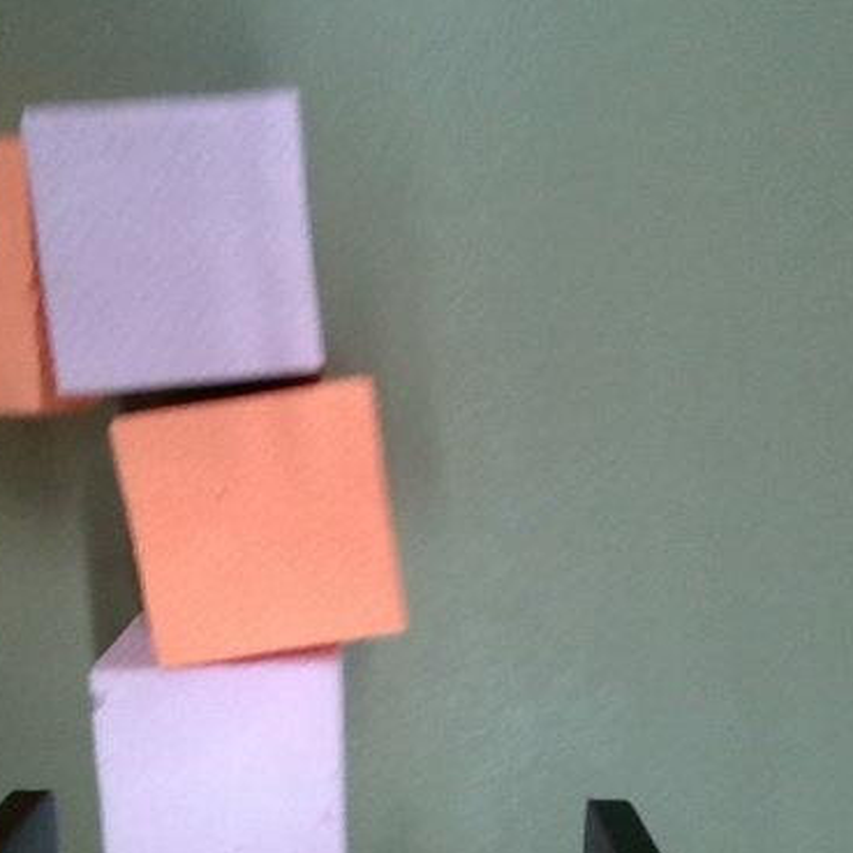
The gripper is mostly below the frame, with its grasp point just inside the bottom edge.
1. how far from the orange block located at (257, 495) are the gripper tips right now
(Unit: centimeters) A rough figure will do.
8 cm
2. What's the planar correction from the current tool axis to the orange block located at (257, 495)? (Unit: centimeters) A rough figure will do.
left 2 cm, up 6 cm
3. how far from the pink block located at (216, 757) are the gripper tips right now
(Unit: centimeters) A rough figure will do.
5 cm
